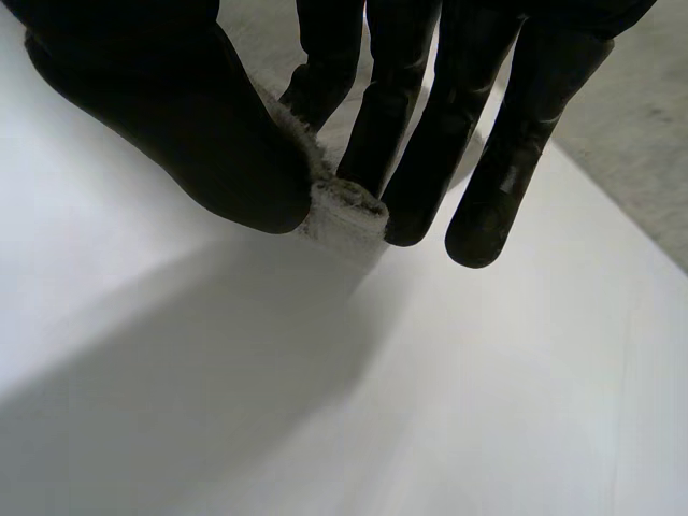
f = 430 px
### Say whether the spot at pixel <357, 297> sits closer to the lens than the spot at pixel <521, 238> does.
Yep

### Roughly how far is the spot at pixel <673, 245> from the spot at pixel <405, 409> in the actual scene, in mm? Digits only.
568

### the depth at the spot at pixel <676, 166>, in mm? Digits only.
537

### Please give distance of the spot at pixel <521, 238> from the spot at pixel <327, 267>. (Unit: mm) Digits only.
220

